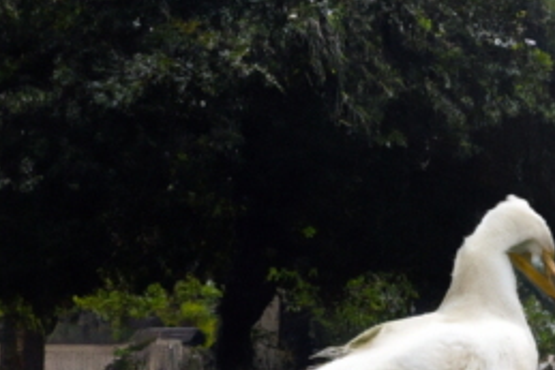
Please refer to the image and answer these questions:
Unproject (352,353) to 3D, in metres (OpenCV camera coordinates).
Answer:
(0.39, 0.88, 6.22)

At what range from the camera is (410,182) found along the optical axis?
17377 millimetres

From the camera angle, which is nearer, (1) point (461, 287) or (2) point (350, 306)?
(1) point (461, 287)

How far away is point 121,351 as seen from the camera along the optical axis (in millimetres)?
25553

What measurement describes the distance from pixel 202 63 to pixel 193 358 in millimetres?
8431

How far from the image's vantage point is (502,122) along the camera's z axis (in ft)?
55.4

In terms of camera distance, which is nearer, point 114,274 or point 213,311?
point 114,274

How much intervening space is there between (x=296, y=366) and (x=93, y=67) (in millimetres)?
9067

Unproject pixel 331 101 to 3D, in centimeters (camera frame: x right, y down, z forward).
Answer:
(71, -111, 1581)

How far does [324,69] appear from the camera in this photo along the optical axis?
15.8 m

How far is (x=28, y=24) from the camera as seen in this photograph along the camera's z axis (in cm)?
1561

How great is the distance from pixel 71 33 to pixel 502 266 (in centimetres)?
1026

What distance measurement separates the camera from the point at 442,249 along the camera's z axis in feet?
58.4

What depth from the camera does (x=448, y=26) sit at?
53.2 ft

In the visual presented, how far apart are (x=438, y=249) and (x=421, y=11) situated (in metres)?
3.79

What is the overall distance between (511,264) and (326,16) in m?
8.48

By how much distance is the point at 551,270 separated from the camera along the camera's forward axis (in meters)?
6.83

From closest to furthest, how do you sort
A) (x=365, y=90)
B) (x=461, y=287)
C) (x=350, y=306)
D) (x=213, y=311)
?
(x=461, y=287), (x=365, y=90), (x=350, y=306), (x=213, y=311)

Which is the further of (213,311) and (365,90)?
(213,311)

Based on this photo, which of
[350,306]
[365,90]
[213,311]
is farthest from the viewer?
[213,311]

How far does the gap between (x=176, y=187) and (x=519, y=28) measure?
5286 millimetres

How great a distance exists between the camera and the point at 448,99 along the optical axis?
16.2 meters

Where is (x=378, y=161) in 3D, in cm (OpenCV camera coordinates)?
(144, -34, 1697)
